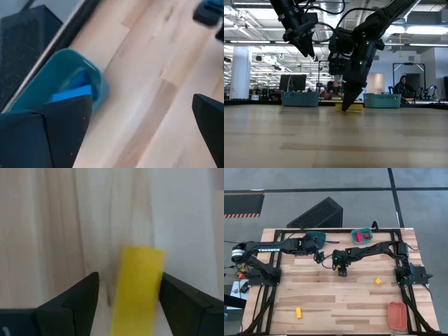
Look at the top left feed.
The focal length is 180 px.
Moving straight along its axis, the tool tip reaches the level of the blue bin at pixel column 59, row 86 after 195 millimeters.
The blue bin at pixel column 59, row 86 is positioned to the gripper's left.
